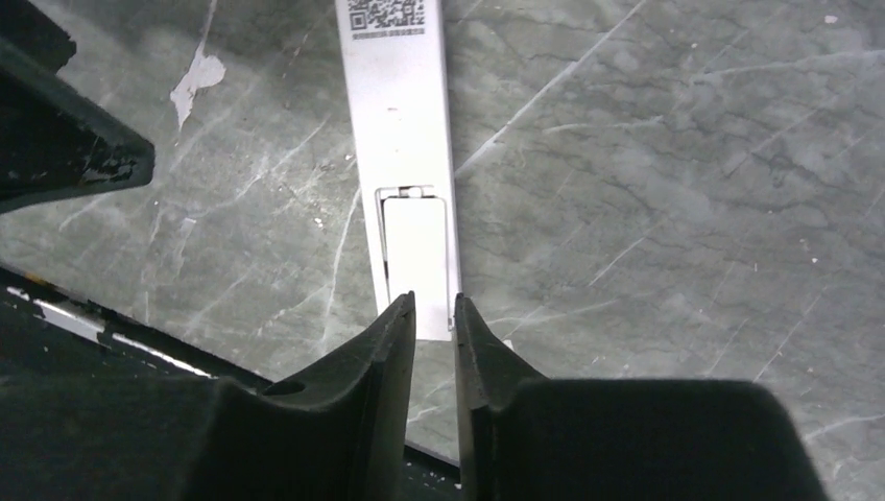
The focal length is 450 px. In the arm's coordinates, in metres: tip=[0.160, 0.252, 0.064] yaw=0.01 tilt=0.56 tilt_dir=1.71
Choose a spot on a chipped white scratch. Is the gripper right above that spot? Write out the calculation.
Chipped white scratch: pixel (204, 75)
Where the gripper would land: (443, 270)
Offset right in the picture: about -0.099 m
Offset up in the picture: about 0.074 m
Picture right, in the arm's axes = (cos(yaw), sin(yaw)) = (cos(0.01), sin(0.01)) = (1.000, 0.010)
Picture up, in the arm's axes = (-sin(yaw), cos(yaw)) = (-0.010, 1.000)
Move = offset right * picture right + offset up * picture up = -0.099 * (1.000, 0.010) + 0.074 * (-0.010, 1.000) = (-0.100, 0.073) m
New position = tip + move = (0.160, 0.252) + (-0.100, 0.073) = (0.060, 0.325) m
Distance to move = sqrt((-0.100)^2 + 0.073^2) = 0.124 m
Lined up (within 0.02 m)? 0.124 >= 0.02, so no
